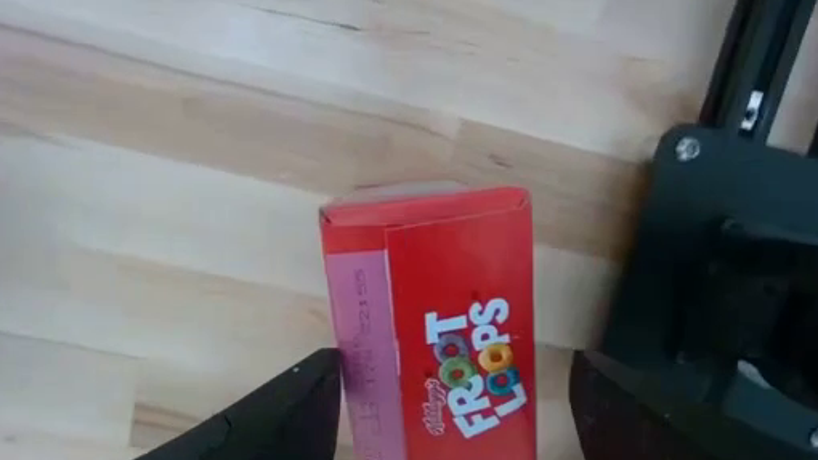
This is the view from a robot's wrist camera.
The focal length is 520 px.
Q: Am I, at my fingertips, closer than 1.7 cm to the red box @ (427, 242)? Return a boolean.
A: false
